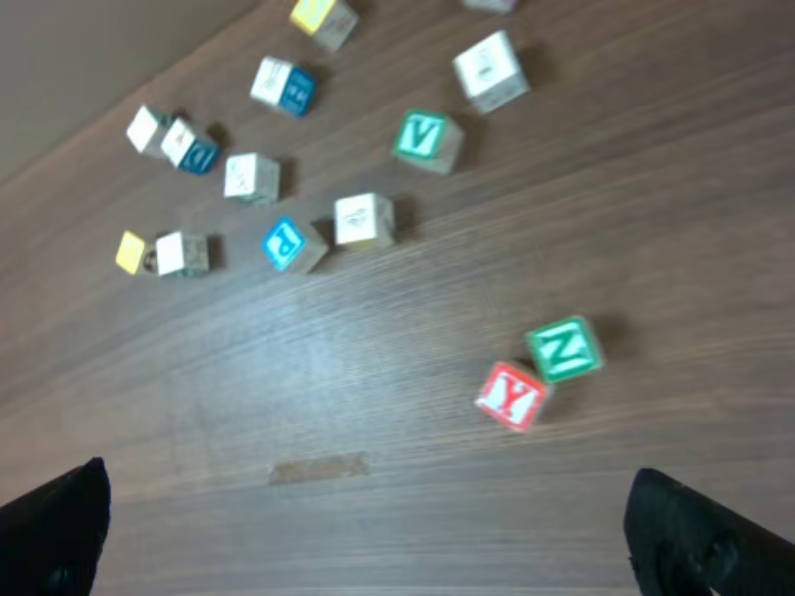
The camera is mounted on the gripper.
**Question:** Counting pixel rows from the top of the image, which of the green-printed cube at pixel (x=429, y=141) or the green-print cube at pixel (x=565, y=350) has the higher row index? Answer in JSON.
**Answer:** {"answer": "the green-print cube"}

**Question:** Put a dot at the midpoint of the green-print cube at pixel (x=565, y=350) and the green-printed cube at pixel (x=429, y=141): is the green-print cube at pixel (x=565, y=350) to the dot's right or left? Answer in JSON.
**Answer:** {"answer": "right"}

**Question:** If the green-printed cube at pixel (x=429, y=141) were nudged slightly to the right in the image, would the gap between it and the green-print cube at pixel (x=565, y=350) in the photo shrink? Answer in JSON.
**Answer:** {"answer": "yes"}

